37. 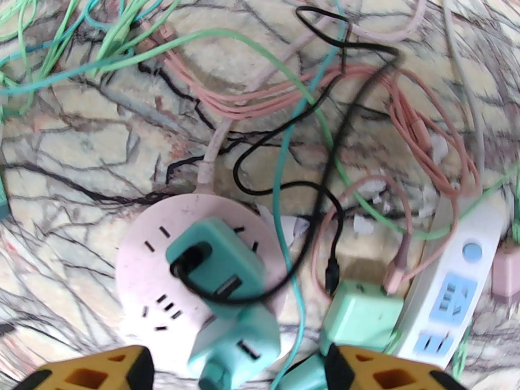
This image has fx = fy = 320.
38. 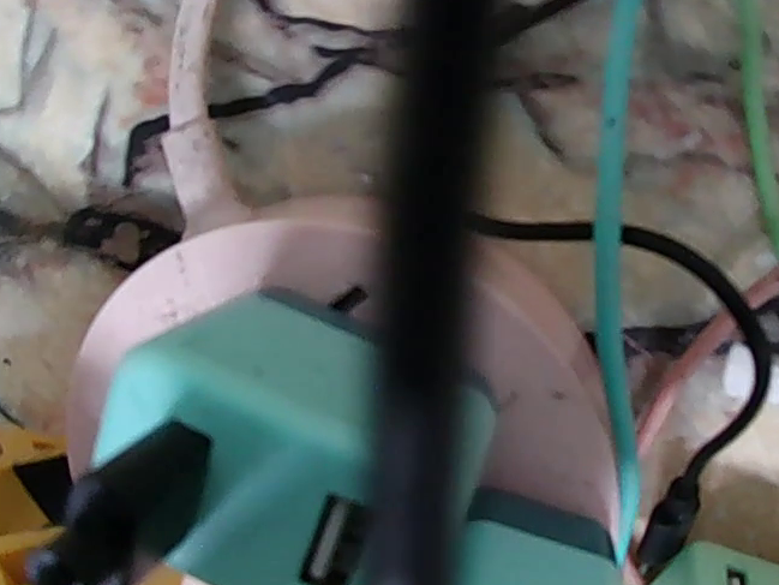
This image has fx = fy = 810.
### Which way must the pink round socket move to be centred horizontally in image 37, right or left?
right

